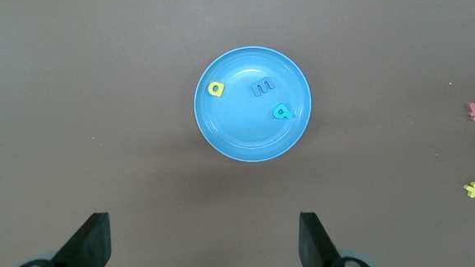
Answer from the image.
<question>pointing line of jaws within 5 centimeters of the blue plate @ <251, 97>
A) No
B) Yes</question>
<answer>A</answer>
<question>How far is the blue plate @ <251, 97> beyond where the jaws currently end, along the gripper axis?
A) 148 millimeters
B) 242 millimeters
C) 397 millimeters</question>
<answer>C</answer>
